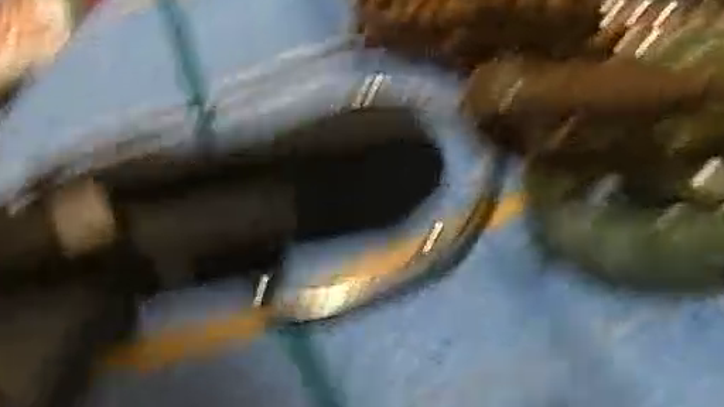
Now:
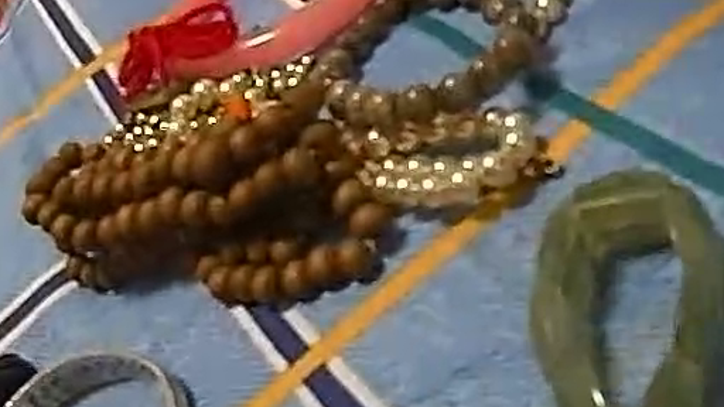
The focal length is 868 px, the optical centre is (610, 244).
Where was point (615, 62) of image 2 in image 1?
out of view
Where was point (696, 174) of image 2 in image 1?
out of view
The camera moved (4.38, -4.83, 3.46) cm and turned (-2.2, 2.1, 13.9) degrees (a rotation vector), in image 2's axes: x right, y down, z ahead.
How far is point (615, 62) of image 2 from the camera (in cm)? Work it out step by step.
Match in image 1: out of view, so can't triangulate
Estimated depth ≈ 18.5 cm
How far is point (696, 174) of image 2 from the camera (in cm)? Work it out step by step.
Match in image 1: out of view, so can't triangulate
Estimated depth ≈ 16.0 cm
